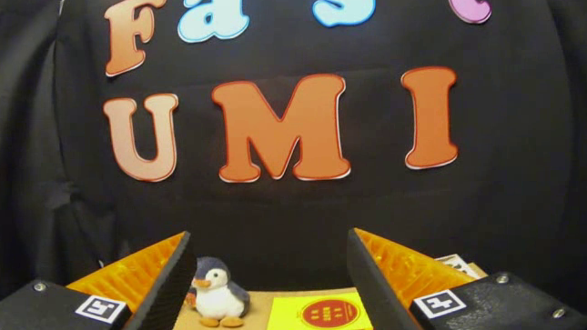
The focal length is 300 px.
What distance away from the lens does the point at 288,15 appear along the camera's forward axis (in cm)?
73.4

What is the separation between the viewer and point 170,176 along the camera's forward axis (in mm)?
890

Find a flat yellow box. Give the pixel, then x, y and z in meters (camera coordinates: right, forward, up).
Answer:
[319,316], at (0.066, 0.603, -0.404)

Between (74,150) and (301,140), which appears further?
(74,150)

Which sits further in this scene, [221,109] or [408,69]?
[221,109]

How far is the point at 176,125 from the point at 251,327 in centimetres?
69.0

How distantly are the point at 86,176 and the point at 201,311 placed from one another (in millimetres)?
772

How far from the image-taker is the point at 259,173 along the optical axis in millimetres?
831

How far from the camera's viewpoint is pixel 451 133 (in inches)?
28.98

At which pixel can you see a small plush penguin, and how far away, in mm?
(217, 294), 611 mm

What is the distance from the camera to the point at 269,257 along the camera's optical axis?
87.7 cm

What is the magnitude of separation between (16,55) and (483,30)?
5.513ft

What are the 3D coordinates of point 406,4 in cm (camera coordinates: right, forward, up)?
(33.2, 68.0, 49.7)

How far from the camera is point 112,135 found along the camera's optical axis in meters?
0.914

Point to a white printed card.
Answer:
[457,265]

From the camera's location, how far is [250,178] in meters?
0.835

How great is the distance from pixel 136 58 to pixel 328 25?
648mm

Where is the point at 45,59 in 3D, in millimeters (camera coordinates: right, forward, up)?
(-1057, 866, 457)

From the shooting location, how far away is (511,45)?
654 millimetres
